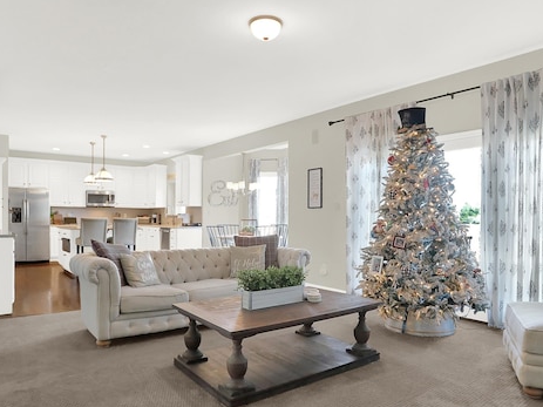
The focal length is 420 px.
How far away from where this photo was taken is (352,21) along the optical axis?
3415 mm

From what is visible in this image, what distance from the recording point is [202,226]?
9.26 metres

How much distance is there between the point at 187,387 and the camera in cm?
276

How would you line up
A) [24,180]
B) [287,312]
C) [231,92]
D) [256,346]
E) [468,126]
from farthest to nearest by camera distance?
[24,180], [231,92], [468,126], [256,346], [287,312]

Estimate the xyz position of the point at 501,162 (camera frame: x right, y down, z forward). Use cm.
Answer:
(228, -41, 418)

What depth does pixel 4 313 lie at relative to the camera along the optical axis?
4644 millimetres

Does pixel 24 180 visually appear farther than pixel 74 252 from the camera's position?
Yes

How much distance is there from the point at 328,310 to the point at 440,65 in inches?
117

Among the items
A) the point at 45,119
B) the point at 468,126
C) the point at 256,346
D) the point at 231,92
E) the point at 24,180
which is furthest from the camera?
the point at 24,180

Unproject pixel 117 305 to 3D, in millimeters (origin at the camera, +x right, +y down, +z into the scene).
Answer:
(-1356, 899, 3681)

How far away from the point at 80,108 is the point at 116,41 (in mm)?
2695

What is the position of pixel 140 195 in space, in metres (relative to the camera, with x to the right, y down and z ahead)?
(-3.65, -0.23, 11.59)

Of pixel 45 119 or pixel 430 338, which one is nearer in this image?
pixel 430 338

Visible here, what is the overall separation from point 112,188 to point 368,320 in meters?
8.69

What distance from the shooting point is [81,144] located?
29.8 ft

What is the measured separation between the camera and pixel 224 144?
883cm

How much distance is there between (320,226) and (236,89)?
238 cm

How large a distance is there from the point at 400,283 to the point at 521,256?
3.82 feet

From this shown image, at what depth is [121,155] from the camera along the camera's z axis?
1073 cm

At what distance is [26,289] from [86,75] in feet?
11.8

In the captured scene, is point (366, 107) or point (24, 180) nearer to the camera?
point (366, 107)

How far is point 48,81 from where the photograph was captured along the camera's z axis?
4.85 m

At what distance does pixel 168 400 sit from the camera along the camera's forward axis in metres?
2.57
